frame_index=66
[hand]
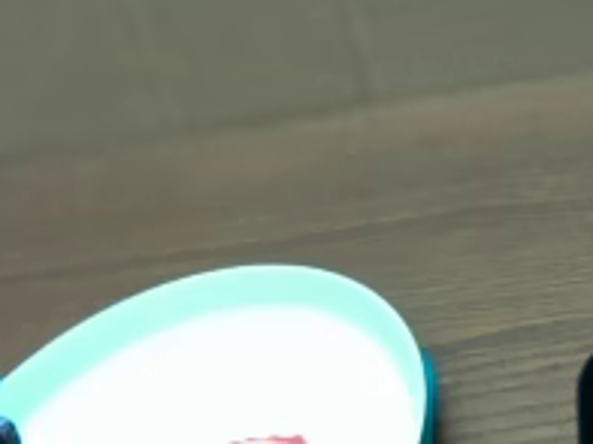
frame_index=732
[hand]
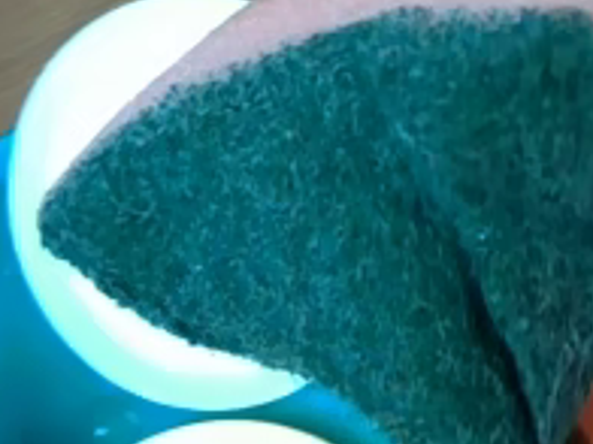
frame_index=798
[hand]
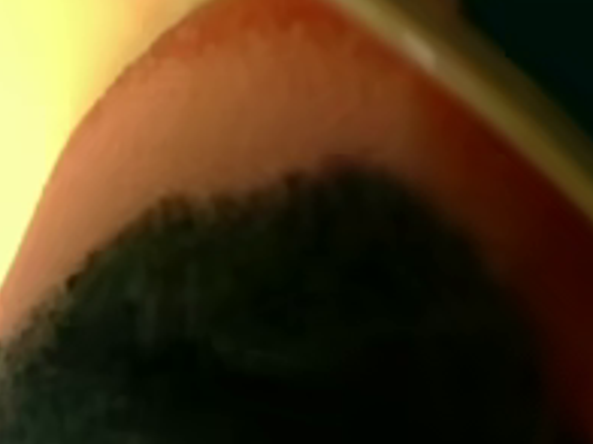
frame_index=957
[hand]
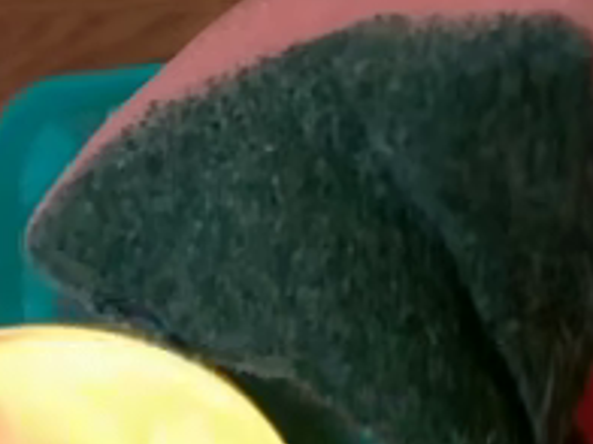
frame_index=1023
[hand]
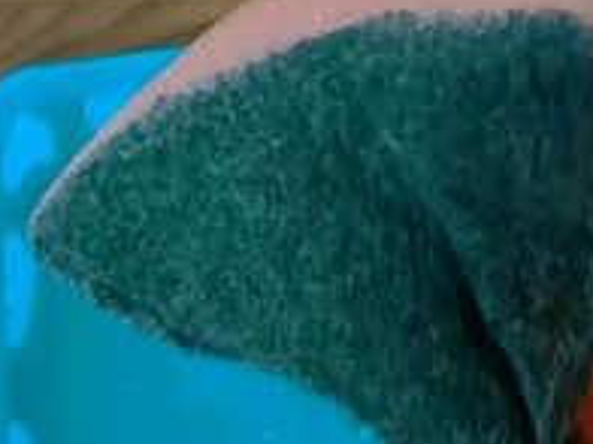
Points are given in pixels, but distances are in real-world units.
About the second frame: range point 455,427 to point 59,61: 419 mm
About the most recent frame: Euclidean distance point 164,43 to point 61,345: 157 mm
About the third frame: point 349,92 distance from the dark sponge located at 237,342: 22 mm
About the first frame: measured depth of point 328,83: 655 mm
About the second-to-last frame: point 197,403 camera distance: 384 mm
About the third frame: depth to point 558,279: 84 mm
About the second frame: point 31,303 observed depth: 527 mm
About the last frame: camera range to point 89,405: 514 mm
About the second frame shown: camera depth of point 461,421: 74 mm
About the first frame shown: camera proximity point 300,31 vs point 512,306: point 512,306
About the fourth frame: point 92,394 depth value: 391 mm
